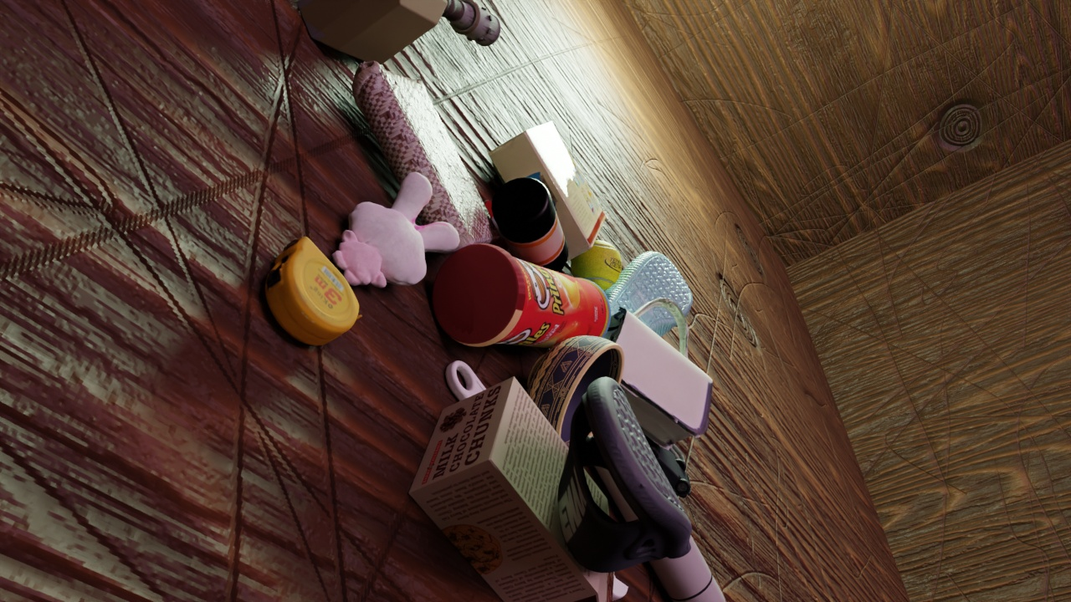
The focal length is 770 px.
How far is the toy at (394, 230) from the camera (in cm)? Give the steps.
Edge pixels: (350, 284), (451, 224)
True span across the line of sight ~ 9.3 cm
Apparent span = sqrt((451 - 350)**2 + (284 - 224)**2) = 117 px
Depth = focal length * true span / apparent span = 770 * 9.3 / 117 = 61.2 cm
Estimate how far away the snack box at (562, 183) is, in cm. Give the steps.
Edge pixels: (519, 134), (586, 251)
True span across the line of sight ~ 16.8 cm
Apparent span = sqrt((586 - 519)**2 + (251 - 134)**2) = 135 px
Depth = focal length * true span / apparent span = 770 * 16.8 / 135 = 95.8 cm
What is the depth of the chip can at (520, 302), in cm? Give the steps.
Edge pixels: (431, 298), (607, 298)
True span across the line of sight ~ 16.7 cm
Apparent span = 607 - 431 = 176 px
Depth = focal length * true span / apparent span = 770 * 16.7 / 176 = 73.1 cm
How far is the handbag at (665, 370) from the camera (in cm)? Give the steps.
Edge pixels: (621, 307), (679, 441)
True span across the line of sight ~ 17.4 cm
Apparent span = sqrt((679 - 621)**2 + (441 - 307)**2) = 146 px
Depth = focal length * true span / apparent span = 770 * 17.4 / 146 = 91.8 cm
